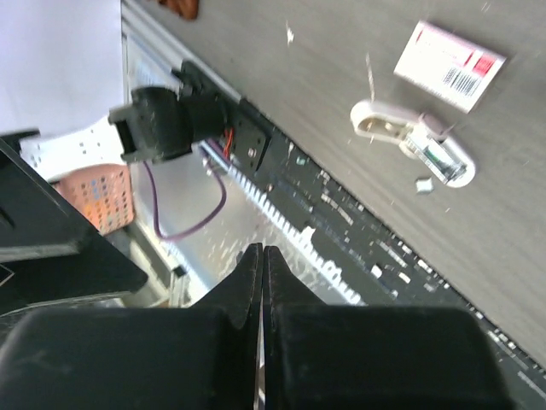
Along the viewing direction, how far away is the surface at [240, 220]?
55.4 centimeters.

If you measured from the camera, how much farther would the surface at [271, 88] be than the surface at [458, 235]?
10.2 centimeters.

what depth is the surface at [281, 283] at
9.5 centimeters.

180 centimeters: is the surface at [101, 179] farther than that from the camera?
No.

